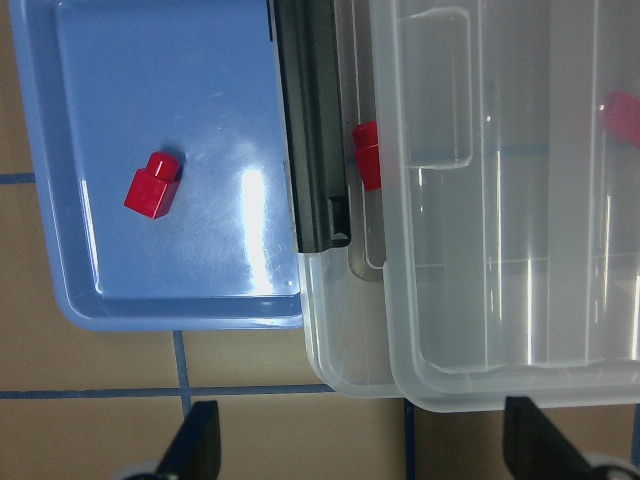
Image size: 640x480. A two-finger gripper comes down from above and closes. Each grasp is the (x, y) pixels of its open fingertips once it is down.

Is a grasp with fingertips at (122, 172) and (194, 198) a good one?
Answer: Yes

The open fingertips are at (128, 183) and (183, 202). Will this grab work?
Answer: Yes

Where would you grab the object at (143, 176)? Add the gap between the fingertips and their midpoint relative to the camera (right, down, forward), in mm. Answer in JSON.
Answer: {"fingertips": [[132, 171], [186, 193]], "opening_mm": 54, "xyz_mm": [-154, -56, 439]}

